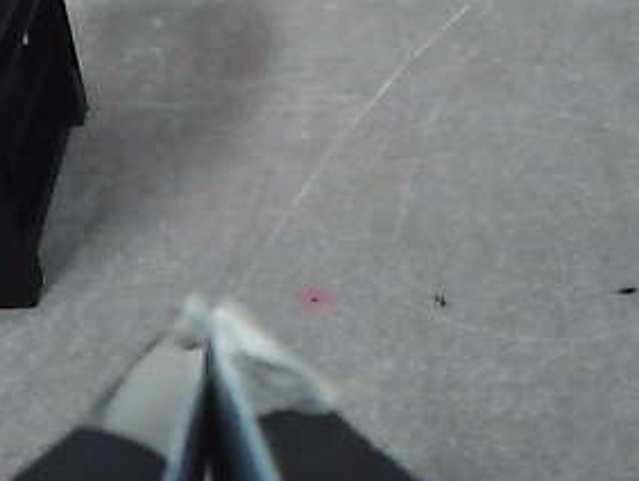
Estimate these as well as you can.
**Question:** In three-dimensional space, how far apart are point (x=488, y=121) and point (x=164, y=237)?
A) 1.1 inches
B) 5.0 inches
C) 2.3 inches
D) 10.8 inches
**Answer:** B

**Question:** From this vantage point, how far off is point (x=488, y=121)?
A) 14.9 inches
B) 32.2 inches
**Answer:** A

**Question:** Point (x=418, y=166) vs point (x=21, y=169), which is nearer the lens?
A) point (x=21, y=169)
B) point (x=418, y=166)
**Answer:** A

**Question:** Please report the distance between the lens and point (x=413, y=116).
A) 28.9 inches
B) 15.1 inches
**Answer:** B

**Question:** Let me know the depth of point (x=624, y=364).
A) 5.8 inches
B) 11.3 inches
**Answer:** B

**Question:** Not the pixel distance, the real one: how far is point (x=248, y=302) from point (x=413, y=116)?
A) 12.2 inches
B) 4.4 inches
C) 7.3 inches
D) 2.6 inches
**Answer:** B

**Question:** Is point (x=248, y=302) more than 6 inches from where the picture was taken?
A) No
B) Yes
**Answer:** B

